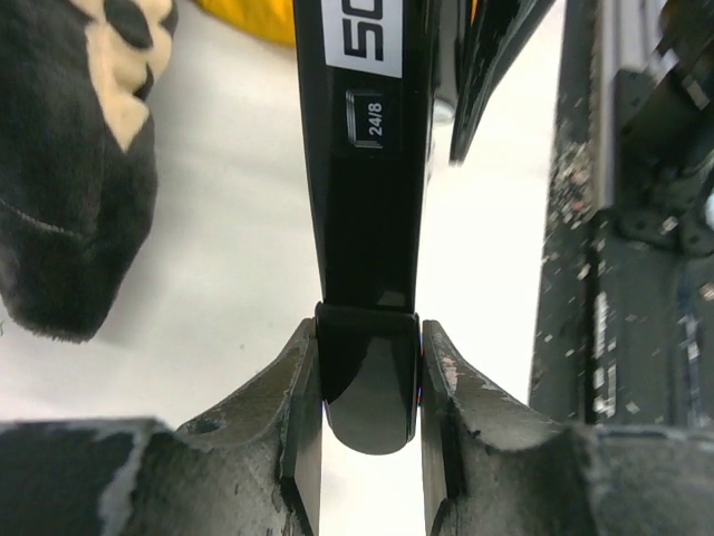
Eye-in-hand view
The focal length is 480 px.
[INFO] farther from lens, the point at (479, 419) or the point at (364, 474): The point at (364, 474)
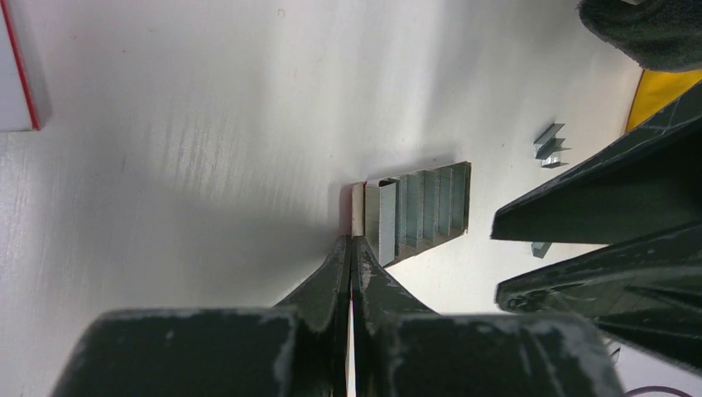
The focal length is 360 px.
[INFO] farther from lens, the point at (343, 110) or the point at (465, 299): The point at (465, 299)
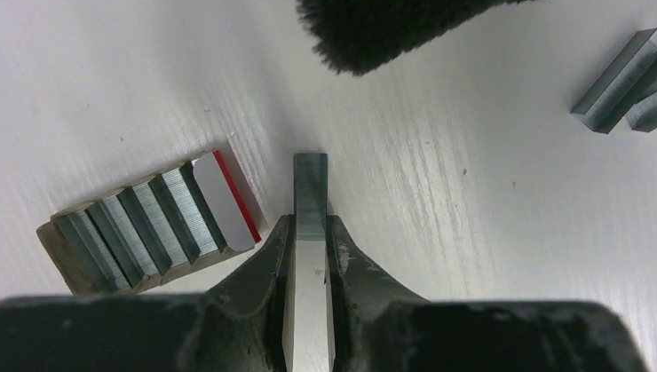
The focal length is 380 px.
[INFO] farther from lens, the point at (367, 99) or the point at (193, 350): The point at (367, 99)
